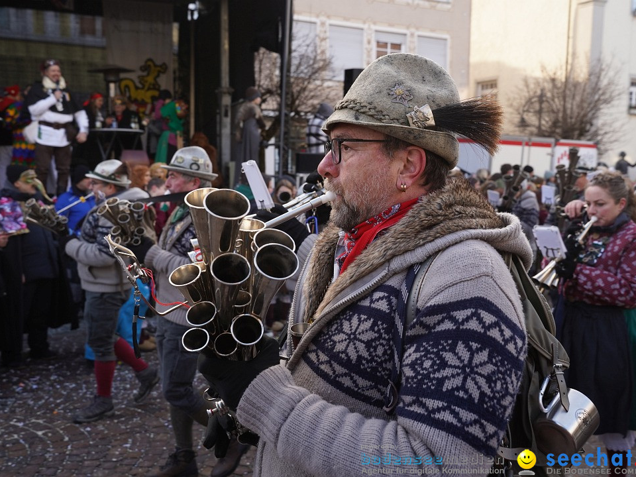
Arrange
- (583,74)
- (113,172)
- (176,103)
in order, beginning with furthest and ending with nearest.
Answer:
(583,74)
(176,103)
(113,172)

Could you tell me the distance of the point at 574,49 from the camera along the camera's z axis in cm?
2659

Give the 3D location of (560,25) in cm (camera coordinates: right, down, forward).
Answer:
(1134, -997, 2767)

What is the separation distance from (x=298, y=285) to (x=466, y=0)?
26.9 metres

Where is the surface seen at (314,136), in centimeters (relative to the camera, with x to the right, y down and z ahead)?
(-6, -163, 947)

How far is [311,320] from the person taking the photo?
1904mm

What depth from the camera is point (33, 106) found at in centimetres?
991

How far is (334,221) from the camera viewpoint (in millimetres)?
1917

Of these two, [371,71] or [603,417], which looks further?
[603,417]

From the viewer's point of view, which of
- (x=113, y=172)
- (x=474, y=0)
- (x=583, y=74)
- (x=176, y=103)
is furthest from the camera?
(x=474, y=0)

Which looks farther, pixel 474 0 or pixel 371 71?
pixel 474 0

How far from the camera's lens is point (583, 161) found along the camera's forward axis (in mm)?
19272

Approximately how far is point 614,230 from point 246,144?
23.5 feet

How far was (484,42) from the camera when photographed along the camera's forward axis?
1247 inches

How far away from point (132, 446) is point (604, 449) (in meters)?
3.60

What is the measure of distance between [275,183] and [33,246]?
3131 millimetres

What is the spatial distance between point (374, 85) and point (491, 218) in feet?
1.69

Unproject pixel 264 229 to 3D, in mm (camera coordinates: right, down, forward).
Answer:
(-169, -28, 1838)

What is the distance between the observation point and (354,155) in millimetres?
1786

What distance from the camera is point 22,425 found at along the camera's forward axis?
4844 mm

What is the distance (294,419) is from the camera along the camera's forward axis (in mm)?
1480

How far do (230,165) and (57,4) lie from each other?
5.32 metres

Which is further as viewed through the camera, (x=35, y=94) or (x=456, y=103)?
(x=35, y=94)
